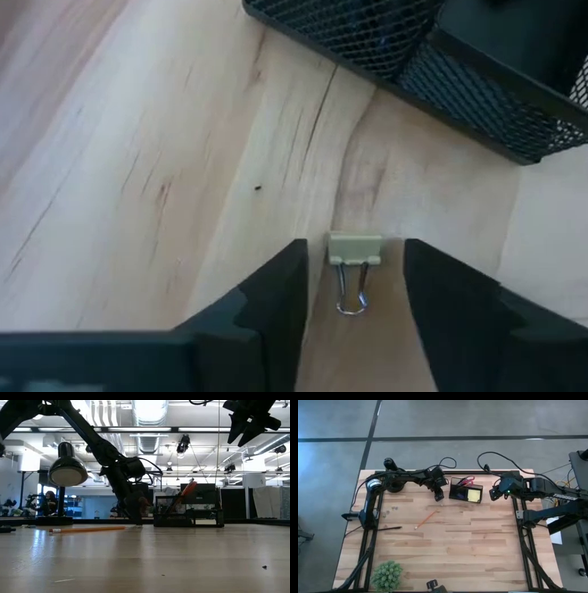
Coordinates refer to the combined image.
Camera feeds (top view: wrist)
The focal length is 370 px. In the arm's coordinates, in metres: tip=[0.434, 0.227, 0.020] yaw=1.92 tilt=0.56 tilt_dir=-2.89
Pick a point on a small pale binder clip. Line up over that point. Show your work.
Small pale binder clip: at (354, 256)
Spot straight below the gripper: (357, 255)
Error right in the picture ≈ -0.001 m
Error up in the picture ≈ -0.001 m
Picture right, in the arm's axes = (cos(yaw), sin(yaw)) = (cos(1.92), sin(1.92)) = (-0.342, 0.940)
Picture up, in the arm's axes = (-sin(yaw), cos(yaw)) = (-0.940, -0.342)
Move = error right · picture right + error up · picture up = -0.001 · (-0.342, 0.940) + (-0.001) · (-0.940, -0.342) = (0.001, -0.001) m
Goal = tip + move = (0.434, 0.227) + (0.001, -0.001) = (0.435, 0.226) m
Length of the move = √(0.001² + (-0.001)²) = 0.001 m
Lined up to begin with (within 0.02 m)? 0.001 < 0.02, so yes
